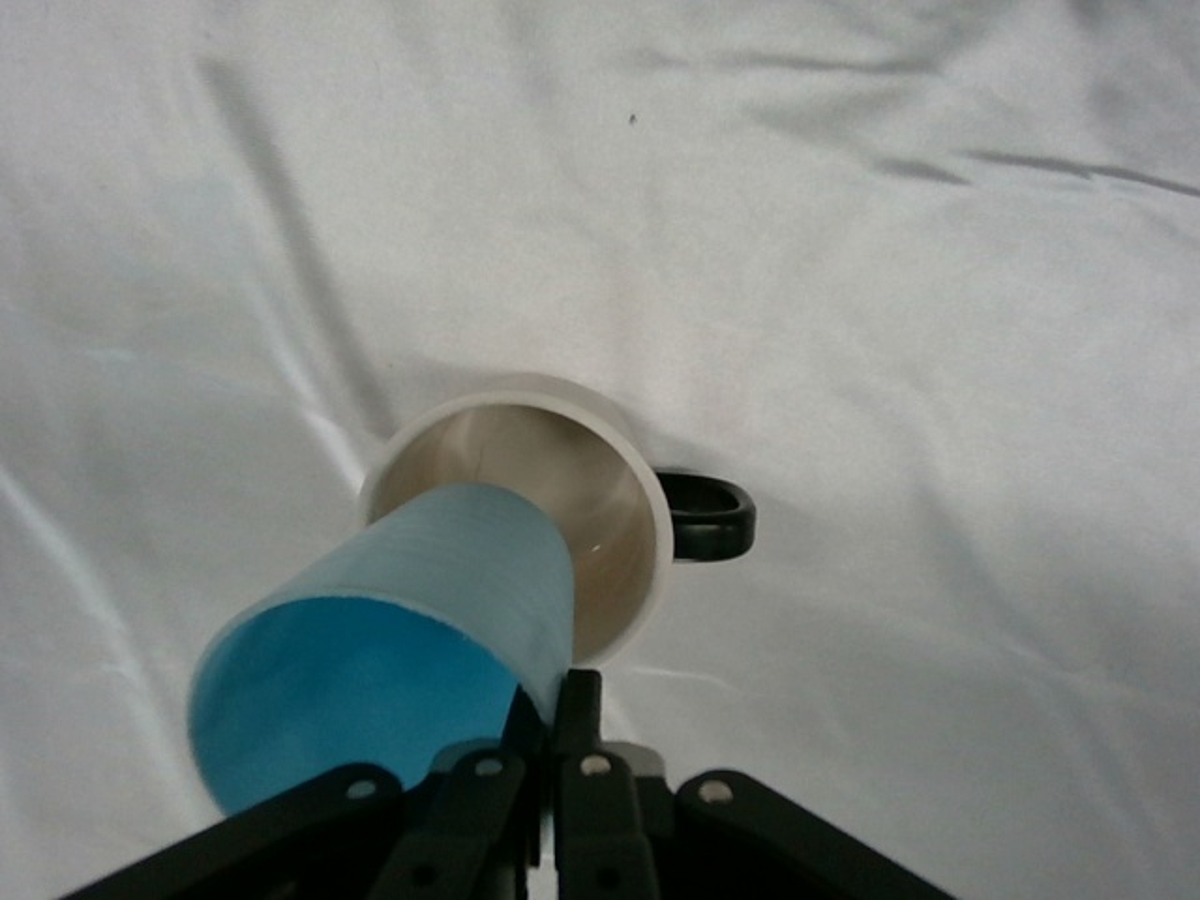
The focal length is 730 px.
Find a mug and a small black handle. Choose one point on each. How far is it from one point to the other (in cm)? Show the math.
Mug: at (619, 499), depth ≈ 29.0 cm
Small black handle: at (709, 518), depth ≈ 25.7 cm
Difference in the image plane ≈ 3.2 cm
Depth difference = 29.0 - 25.7 = 3.3 cm
Total distance = sqrt(difference in the image plane^2 + depth difference^2) = sqrt(3.2^2 + 3.3^2) = 4.6 cm
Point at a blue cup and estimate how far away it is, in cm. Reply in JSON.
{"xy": [404, 630], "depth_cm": 20.5}
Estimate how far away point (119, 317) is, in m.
0.285
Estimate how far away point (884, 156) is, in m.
0.271
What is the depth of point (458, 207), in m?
0.275
